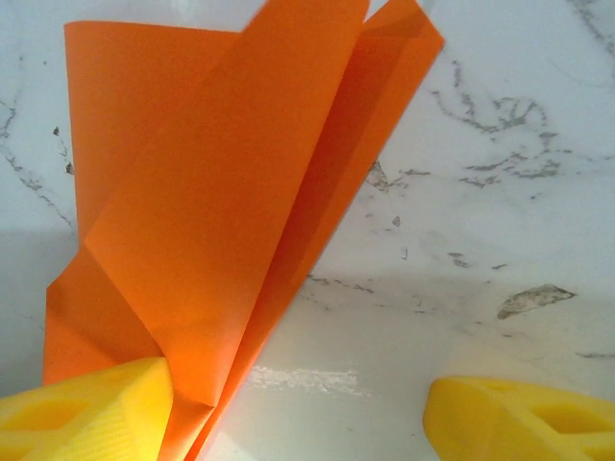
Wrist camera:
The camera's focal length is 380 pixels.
the spot at (85, 67) distance to camera (cm) ... 9.0
the paper @ (221, 211) observed depth (cm) ... 8.6
the spot at (445, 334) observed depth (cm) ... 8.4
camera range to the spot at (519, 175) (cm) ... 7.3
